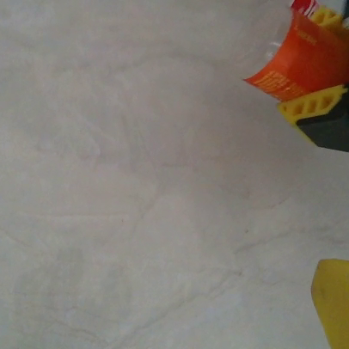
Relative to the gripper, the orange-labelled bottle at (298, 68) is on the right.
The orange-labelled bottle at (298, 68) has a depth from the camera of 22 cm.
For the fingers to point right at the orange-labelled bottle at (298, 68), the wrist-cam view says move up.
